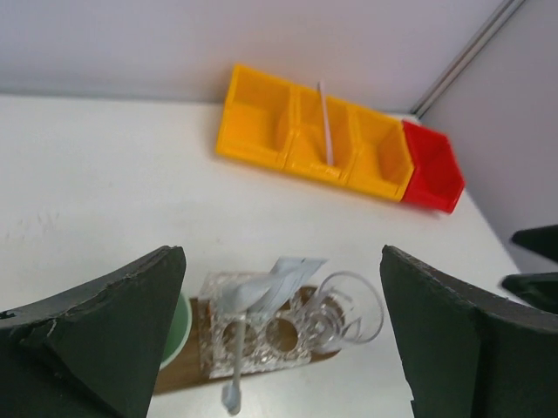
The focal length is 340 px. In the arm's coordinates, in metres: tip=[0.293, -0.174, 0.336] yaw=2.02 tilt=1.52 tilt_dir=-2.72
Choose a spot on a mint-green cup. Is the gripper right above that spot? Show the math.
Mint-green cup: at (180, 326)
Going straight down, the gripper lands at: (184, 378)
Offset right in the image ≈ -0.022 m
Offset up in the image ≈ 0.022 m
Image right, in the arm's axes = (cos(yaw), sin(yaw)) = (cos(2.02), sin(2.02)) = (-0.434, 0.901)
Image up, in the arm's axes = (-sin(yaw), cos(yaw)) = (-0.901, -0.434)
Move = offset right × image right + offset up × image up = -0.022 × (-0.434, 0.901) + 0.022 × (-0.901, -0.434) = (-0.010, -0.029) m
Target = tip + move = (0.293, -0.174) + (-0.010, -0.029) = (0.283, -0.203) m
Distance to move = √((-0.010)² + (-0.029)²) = 0.031 m
Lined up (within 0.02 m)? 0.031 ≥ 0.02, so no
